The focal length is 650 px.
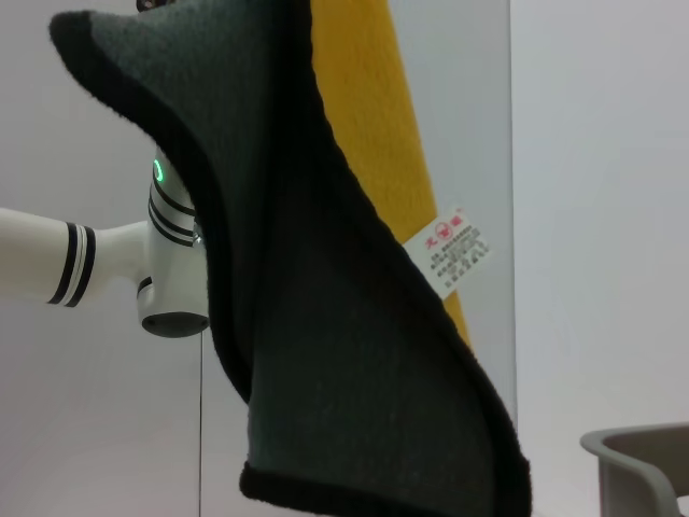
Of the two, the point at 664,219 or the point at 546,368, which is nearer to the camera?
the point at 664,219

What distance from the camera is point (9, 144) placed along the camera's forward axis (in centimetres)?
66.0

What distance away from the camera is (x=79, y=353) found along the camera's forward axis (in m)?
0.71

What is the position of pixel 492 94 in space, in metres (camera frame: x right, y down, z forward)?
(0.184, -0.217, 0.857)

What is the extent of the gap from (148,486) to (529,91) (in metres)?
0.66

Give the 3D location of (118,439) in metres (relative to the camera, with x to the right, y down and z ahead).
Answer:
(-0.257, 0.199, 0.726)

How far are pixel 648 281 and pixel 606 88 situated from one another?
21.8cm

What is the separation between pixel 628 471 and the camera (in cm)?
27.1

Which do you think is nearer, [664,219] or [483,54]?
[664,219]

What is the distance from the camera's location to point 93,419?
0.72m

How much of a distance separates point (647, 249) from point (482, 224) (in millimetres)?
217

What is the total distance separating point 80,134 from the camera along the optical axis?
0.68m

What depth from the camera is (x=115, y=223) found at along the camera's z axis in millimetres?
699

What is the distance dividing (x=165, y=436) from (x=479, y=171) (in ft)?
1.65

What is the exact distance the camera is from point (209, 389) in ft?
2.49

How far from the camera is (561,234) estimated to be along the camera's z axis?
31.08 inches

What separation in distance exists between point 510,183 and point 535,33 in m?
0.19

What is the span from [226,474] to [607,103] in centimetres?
60.2

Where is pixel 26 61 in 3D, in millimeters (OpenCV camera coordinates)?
(-328, -200, 664)

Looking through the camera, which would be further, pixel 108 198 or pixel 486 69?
pixel 486 69

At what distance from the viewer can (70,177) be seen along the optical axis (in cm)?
68.2
